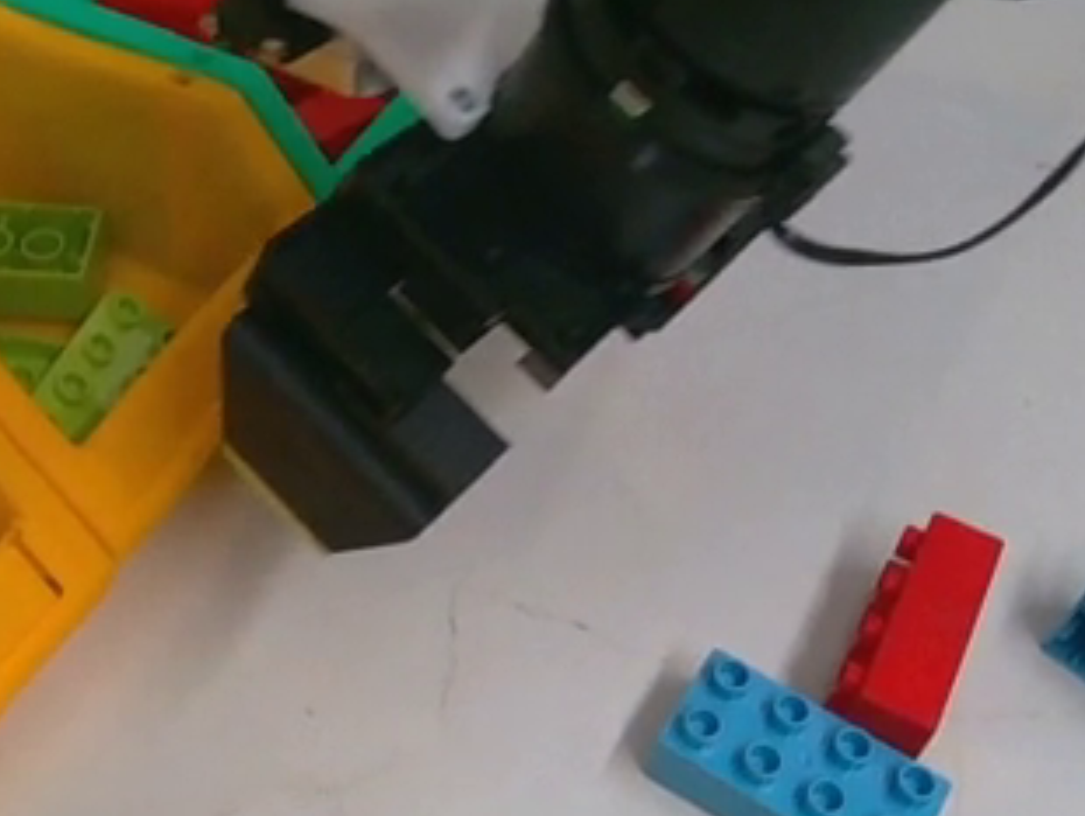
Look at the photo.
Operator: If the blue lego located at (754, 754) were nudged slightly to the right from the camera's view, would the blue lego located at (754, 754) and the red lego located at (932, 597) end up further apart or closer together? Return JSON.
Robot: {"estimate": "closer together"}
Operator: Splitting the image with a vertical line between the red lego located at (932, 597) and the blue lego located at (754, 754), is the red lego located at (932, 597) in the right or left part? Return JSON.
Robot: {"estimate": "right"}
